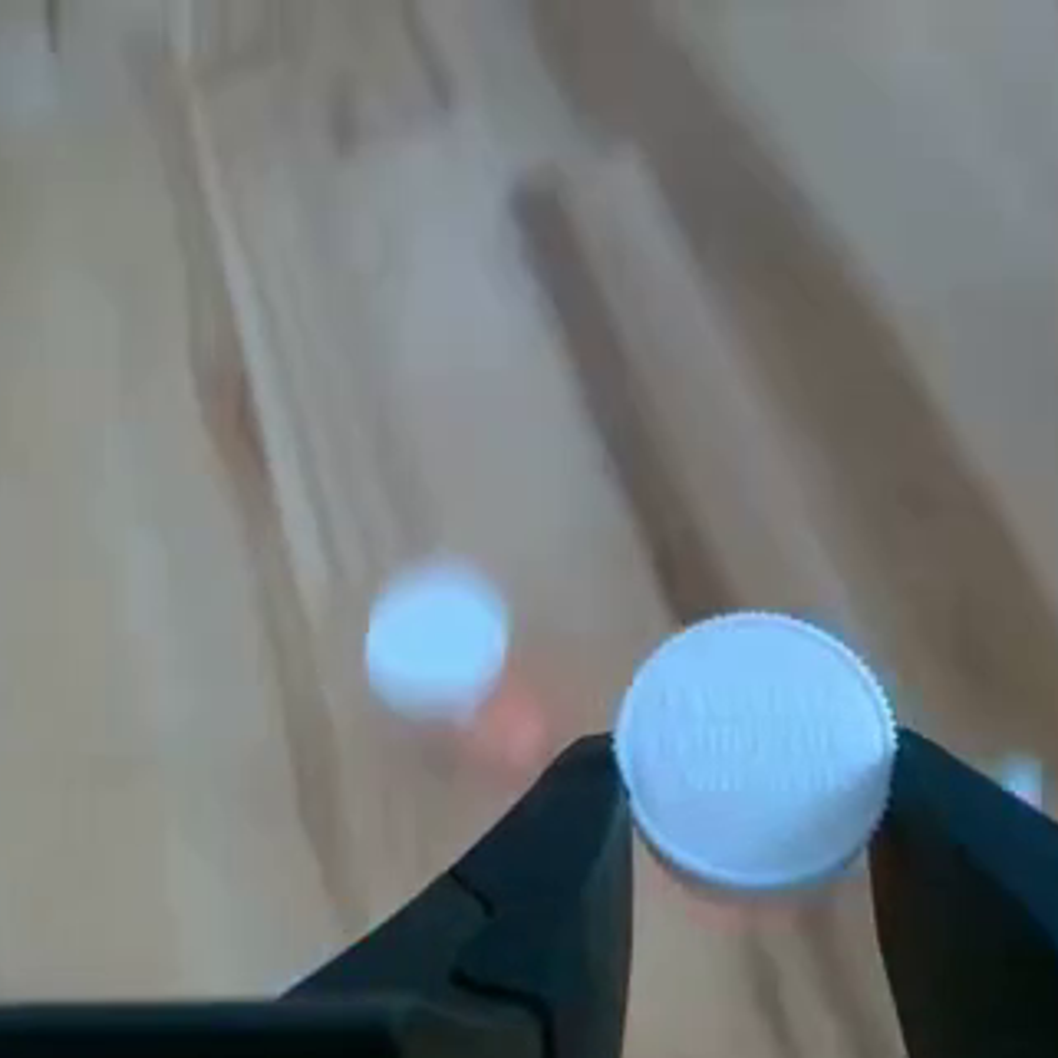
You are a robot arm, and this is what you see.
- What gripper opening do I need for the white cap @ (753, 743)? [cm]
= 2.5
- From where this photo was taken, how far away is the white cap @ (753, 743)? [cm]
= 9.7
